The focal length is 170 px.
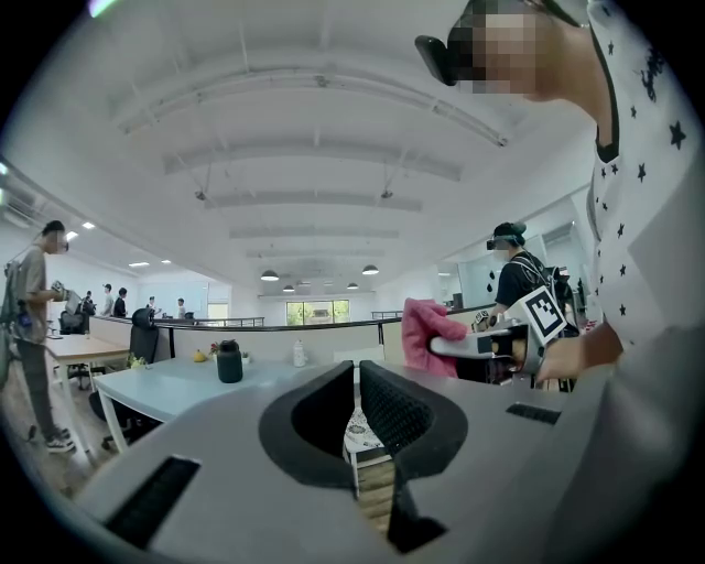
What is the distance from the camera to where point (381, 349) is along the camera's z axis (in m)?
1.129

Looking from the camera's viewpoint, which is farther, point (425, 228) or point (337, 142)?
point (425, 228)

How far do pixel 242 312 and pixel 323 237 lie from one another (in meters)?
4.183

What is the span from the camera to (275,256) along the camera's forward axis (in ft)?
18.611

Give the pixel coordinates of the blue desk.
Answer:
(165, 391)

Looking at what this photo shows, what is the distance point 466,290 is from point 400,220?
2.976 metres

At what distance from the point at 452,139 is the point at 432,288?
11.567 ft

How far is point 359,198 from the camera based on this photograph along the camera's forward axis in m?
3.765

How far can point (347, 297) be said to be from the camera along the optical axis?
22.197 feet

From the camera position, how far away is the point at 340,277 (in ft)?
22.380

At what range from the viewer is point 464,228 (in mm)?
2988

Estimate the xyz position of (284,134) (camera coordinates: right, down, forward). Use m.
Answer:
(-1.035, -2.207, 1.925)

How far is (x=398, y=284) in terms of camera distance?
5820 mm

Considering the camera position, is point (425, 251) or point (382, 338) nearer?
point (382, 338)

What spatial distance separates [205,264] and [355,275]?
5.204m

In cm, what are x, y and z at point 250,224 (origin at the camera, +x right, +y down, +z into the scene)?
(-297.7, -164.1, 423.8)

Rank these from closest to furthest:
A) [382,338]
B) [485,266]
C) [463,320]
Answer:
[382,338]
[463,320]
[485,266]

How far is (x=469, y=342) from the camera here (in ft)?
0.564
